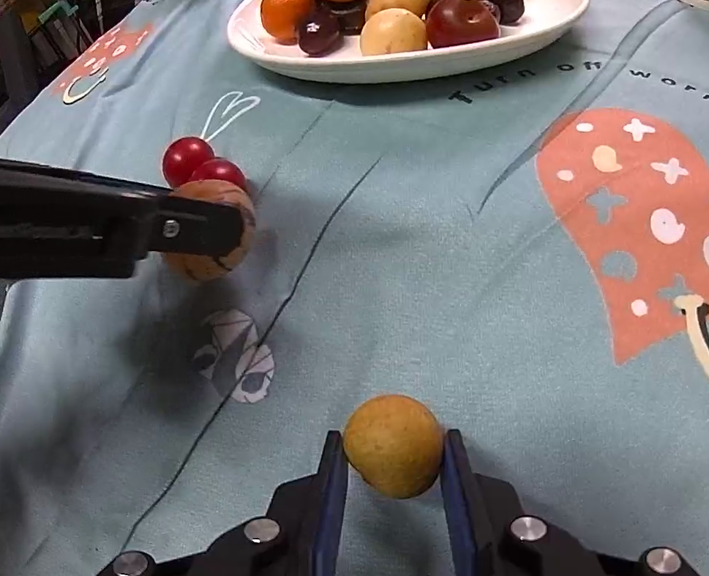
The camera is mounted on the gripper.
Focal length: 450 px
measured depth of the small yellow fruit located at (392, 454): 97 mm
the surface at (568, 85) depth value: 214 mm
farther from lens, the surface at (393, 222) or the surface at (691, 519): The surface at (393, 222)
